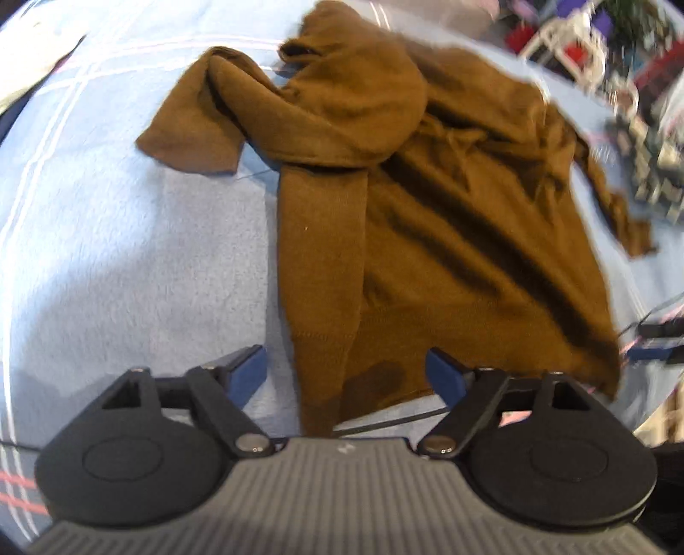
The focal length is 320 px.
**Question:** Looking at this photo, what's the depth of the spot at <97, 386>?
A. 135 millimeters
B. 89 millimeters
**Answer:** A

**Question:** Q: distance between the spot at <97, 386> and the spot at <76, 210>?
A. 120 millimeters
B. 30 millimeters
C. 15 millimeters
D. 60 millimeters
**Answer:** A

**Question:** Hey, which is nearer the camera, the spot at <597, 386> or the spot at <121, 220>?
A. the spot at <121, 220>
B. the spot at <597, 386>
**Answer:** A

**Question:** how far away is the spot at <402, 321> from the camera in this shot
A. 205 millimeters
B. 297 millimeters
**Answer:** A

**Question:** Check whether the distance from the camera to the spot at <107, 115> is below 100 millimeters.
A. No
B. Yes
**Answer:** A

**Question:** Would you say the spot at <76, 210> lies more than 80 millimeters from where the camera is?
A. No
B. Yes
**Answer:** B

